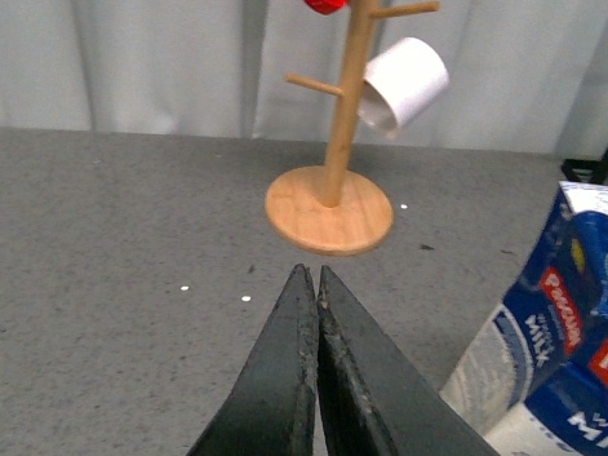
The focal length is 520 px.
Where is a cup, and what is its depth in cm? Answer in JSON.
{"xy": [405, 78], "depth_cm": 44.5}
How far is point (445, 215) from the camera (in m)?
0.546
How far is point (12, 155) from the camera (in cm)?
58.4
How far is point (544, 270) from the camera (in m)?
0.263
